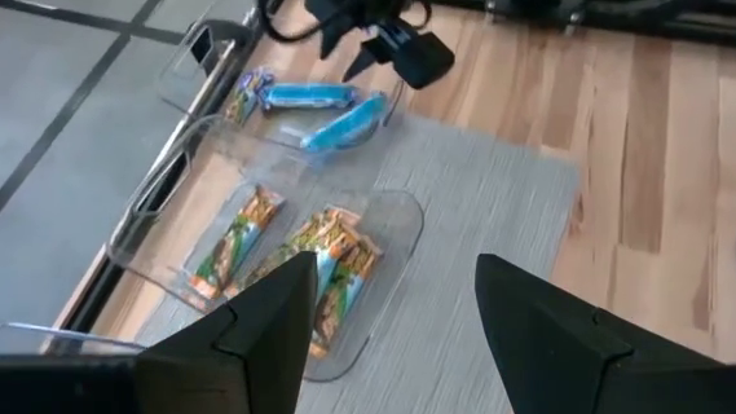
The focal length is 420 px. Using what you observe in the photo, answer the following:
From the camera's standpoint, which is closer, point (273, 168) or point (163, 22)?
point (273, 168)

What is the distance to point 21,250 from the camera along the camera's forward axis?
4.916 ft

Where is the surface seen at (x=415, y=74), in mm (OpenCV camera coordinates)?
(44, -122, 383)

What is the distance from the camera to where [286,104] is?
54.0 cm

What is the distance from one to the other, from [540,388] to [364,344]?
34.8 cm

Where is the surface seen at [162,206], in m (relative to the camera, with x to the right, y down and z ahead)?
(-0.247, -0.001, 0.498)

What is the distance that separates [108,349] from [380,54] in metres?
0.409

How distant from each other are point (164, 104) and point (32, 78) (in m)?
0.722

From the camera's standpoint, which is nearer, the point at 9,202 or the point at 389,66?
the point at 389,66

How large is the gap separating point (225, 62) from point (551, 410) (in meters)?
0.599

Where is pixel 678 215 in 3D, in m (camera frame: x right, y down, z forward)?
(0.325, 0.009, 0.437)

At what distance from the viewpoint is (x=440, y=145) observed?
19.78 inches

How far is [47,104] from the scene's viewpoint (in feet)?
5.957

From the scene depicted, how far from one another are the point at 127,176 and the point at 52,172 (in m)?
0.339

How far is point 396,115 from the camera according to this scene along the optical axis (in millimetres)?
527

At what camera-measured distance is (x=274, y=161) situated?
51.4 cm

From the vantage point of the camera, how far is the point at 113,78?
1.843 meters

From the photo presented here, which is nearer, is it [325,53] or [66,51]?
[325,53]

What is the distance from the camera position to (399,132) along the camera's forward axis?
1.691ft

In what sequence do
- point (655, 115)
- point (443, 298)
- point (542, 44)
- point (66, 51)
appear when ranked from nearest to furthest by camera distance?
1. point (443, 298)
2. point (655, 115)
3. point (542, 44)
4. point (66, 51)

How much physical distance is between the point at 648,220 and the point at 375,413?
0.340m

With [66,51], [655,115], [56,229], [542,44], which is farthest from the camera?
[66,51]

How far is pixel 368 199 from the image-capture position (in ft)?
1.573
